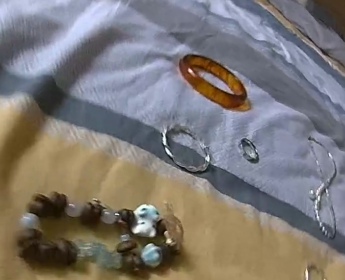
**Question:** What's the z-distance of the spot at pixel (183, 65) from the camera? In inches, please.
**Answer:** 11.6 inches

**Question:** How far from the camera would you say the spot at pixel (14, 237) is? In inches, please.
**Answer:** 4.4 inches

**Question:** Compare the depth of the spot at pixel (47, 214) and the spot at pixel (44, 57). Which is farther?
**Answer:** The spot at pixel (44, 57)

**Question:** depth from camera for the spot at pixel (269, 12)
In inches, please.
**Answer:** 45.8 inches

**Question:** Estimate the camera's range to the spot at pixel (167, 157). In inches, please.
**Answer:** 7.6 inches

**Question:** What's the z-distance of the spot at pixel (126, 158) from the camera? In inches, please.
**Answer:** 6.9 inches

